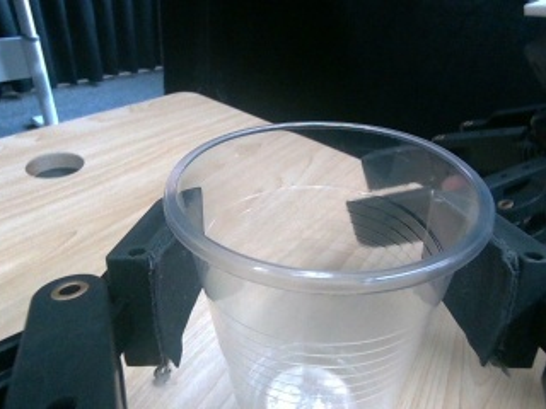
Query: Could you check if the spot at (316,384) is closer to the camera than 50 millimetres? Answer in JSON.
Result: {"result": false}
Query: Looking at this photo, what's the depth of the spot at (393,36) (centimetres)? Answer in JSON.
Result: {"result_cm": 108.5}
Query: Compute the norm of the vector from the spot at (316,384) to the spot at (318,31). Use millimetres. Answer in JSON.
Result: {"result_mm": 1322}
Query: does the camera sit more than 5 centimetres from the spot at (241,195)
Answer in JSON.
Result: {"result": true}
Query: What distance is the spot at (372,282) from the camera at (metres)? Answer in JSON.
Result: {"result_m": 0.062}
